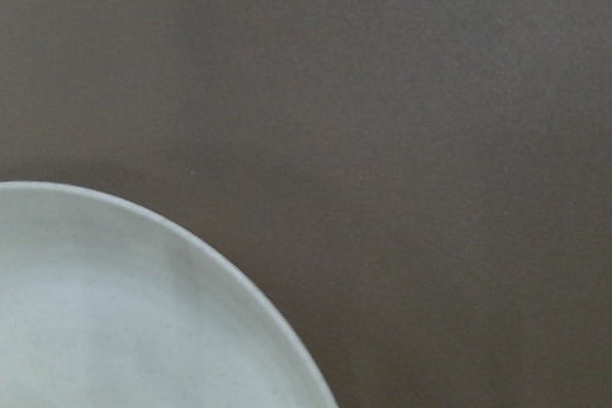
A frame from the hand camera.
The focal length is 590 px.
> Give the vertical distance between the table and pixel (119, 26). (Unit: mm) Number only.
0
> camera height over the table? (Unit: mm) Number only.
166
